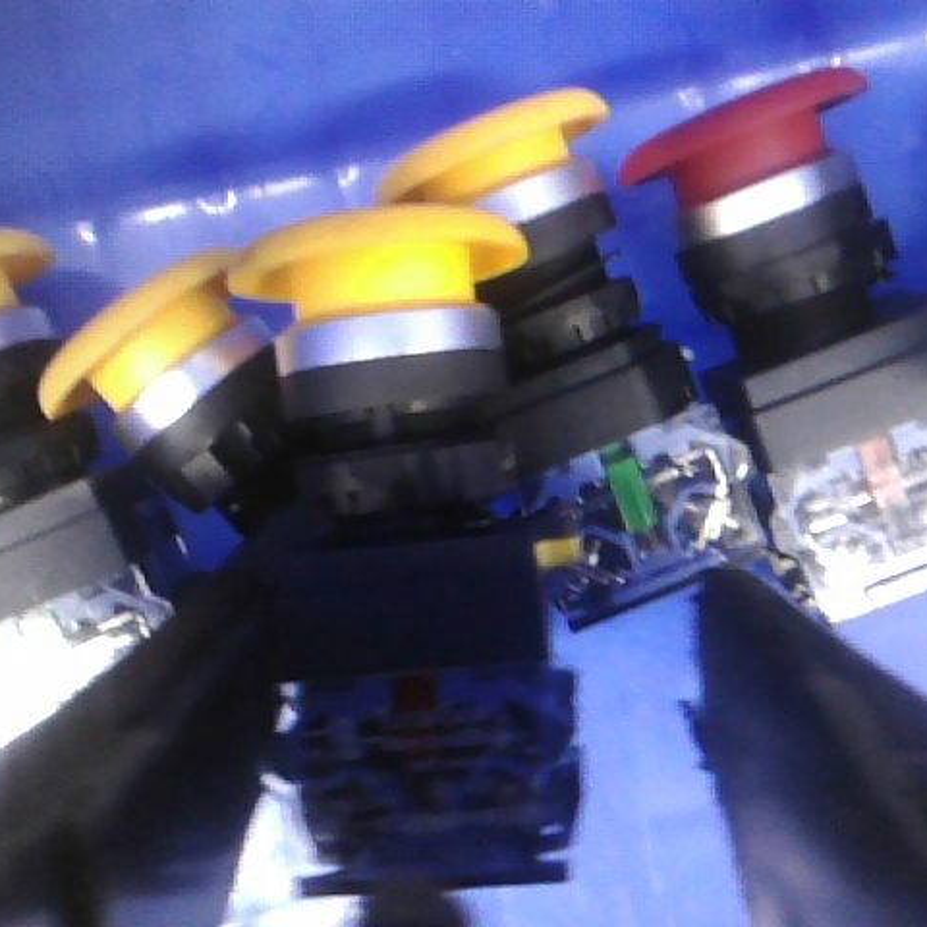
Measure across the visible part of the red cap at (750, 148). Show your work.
True size ~ 1.2 cm
Edges: (732, 102), (762, 179)
Apparent size = sqrt((762 - 732)**2 + (179 - 102)**2) = 83 px
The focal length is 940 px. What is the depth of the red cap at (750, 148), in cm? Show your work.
Depth = focal length * true size / apparent size = 940 * 1.2 / 83 = 13.6 cm
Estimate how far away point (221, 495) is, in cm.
13.8
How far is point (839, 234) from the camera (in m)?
0.139
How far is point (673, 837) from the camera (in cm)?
16.8
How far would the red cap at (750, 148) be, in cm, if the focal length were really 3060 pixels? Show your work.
Depth = focal length * true size / apparent size = 3060 * 1.2 / 83 = 44.2 cm
